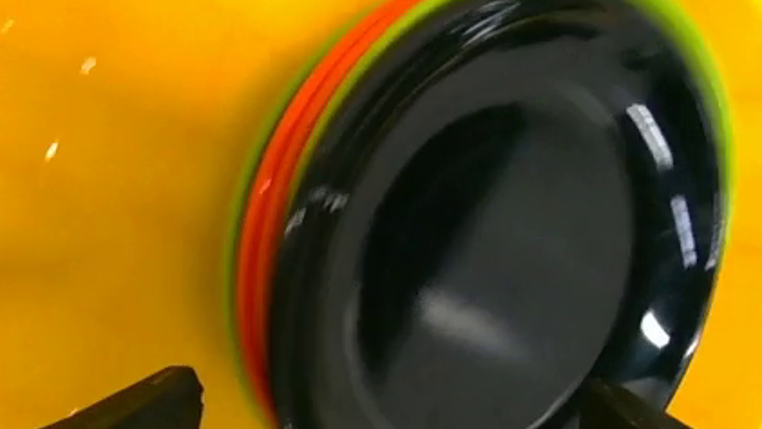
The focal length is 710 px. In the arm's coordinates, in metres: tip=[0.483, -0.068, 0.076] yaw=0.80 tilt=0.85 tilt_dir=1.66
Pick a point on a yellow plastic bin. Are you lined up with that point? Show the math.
Yellow plastic bin: pixel (71, 44)
Going straight down, the gripper lands at: (268, 323)
Gap right in the picture ≈ -0.042 m
Gap up in the picture ≈ 0.071 m
Picture right, in the arm's axes = (cos(yaw), sin(yaw)) = (cos(0.80), sin(0.80)) = (0.697, 0.717)
Picture up, in the arm's axes = (-sin(yaw), cos(yaw)) = (-0.717, 0.697)
Move = gap right × picture right + gap up × picture up = -0.042 × (0.697, 0.717) + 0.071 × (-0.717, 0.697) = (-0.080, 0.019) m
New position = tip + move = (0.483, -0.068) + (-0.080, 0.019) = (0.403, -0.049) m
Length of the move = √((-0.080)² + 0.019²) = 0.082 m
Lined up (within 0.02 m)? 0.082 ≥ 0.02, so no
